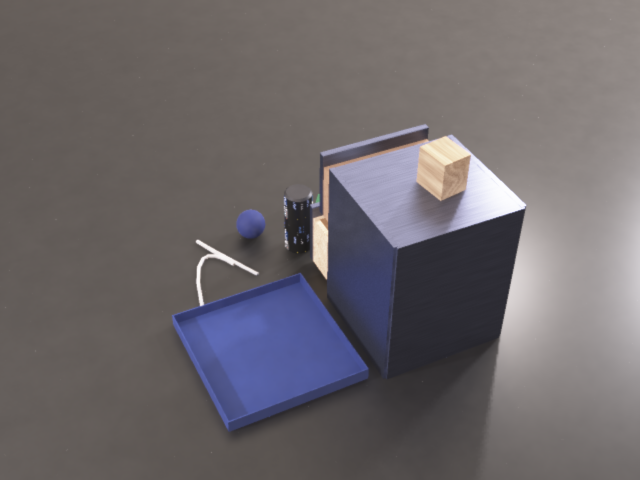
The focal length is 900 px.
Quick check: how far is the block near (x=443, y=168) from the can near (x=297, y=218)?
0.40 meters

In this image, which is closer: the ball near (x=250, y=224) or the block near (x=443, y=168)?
the block

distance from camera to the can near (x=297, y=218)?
1.68 meters

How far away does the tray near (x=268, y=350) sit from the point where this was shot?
1.55 meters

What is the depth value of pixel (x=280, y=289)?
1.66 meters

